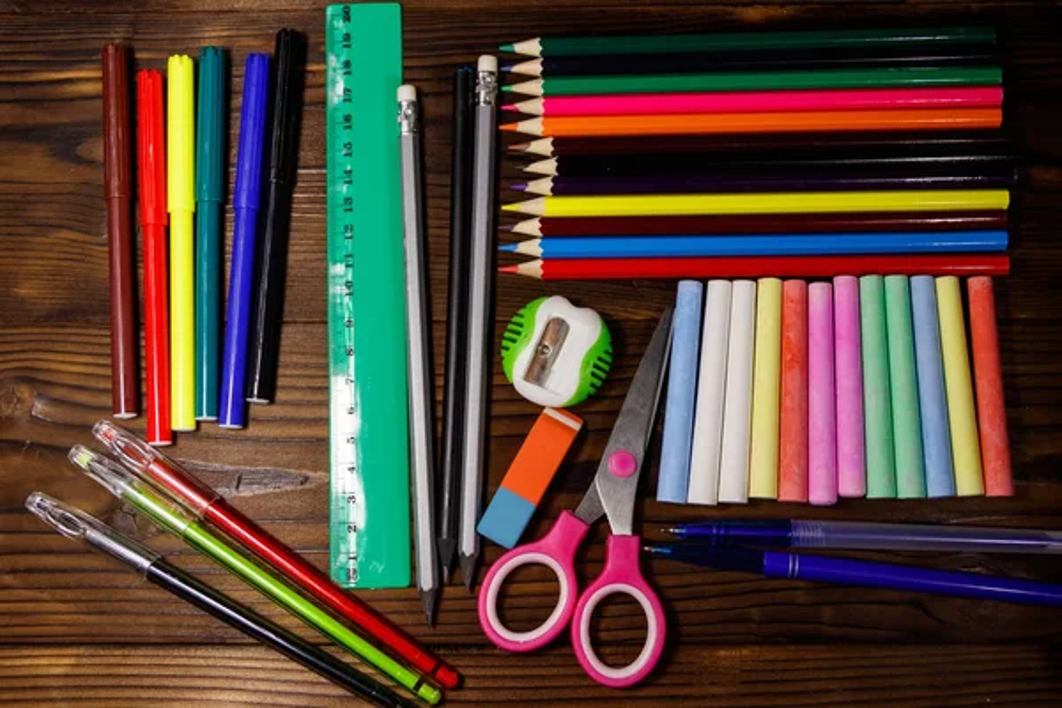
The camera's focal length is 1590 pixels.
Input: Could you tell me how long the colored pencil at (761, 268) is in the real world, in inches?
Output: 7.0 in
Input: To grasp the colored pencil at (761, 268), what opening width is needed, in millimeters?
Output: 6 mm
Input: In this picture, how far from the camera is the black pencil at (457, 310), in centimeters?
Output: 54.9 cm
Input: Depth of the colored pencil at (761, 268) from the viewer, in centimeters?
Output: 55.0 cm
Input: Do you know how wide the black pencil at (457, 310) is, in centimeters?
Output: 0.7 cm
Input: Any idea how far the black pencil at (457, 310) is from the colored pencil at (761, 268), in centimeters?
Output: 10.7 cm
